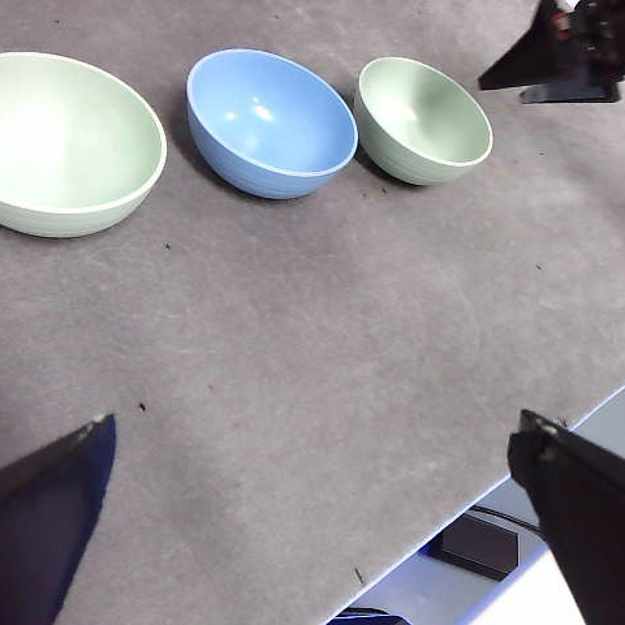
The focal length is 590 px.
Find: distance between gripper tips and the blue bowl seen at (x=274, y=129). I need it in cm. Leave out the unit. 42
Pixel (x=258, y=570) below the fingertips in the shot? yes
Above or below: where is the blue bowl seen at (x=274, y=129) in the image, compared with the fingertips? above
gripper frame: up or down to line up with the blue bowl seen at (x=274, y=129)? up
